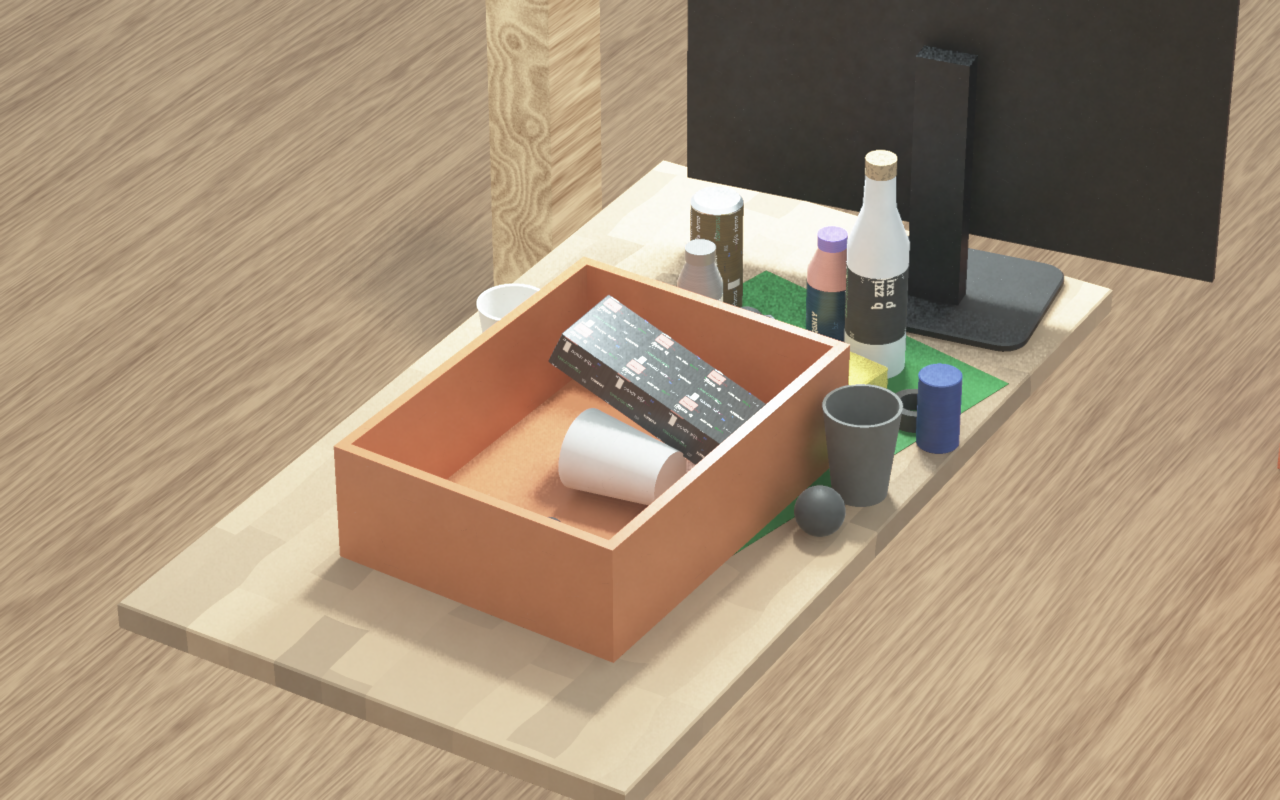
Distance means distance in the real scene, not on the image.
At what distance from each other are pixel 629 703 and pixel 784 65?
795mm

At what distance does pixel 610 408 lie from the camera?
11.888 ft

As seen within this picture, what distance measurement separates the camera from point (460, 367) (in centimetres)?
348.1

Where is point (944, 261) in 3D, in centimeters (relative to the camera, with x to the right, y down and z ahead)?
(30.4, -13.8, 374.9)

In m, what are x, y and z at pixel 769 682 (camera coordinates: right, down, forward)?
(0.164, 0.359, 4.761)

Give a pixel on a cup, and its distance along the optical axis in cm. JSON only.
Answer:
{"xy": [861, 441], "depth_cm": 343.4}

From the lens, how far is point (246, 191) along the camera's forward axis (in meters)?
5.837

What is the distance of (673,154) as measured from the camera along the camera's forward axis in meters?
5.932

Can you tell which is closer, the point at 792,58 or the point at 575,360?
the point at 575,360

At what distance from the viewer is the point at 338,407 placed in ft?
17.423

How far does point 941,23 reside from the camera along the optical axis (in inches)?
143.44

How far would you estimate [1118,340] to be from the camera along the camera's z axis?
5.455 meters

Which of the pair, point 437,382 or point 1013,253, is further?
point 1013,253

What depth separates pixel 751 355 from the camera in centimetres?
355.9

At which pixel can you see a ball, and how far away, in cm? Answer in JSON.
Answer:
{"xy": [819, 511], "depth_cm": 341.5}

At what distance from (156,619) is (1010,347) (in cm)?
91.2

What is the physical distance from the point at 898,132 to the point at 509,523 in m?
0.694

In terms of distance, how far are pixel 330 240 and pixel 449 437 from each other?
2.243 metres

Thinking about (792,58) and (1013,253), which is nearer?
(792,58)
